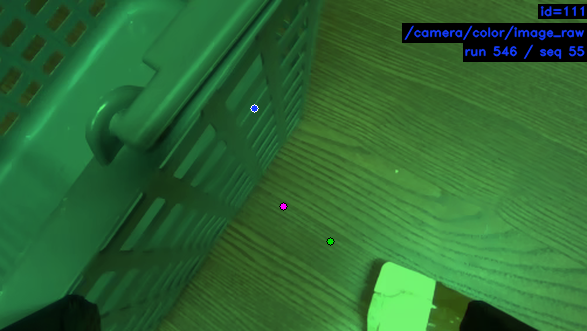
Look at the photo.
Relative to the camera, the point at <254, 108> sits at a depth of 0.197 meters.
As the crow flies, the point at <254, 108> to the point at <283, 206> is 0.178 meters.
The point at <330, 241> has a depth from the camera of 0.350 meters.
